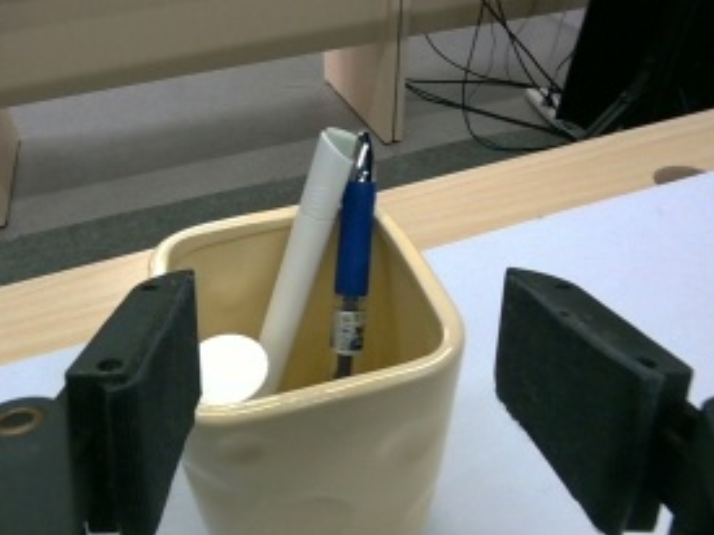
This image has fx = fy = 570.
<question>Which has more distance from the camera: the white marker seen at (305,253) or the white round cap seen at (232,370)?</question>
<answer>white marker</answer>
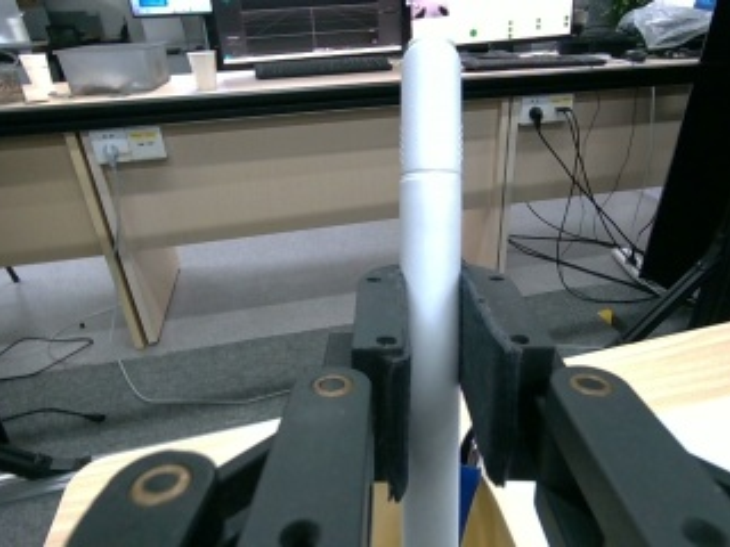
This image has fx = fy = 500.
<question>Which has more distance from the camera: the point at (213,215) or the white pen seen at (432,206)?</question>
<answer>point at (213,215)</answer>
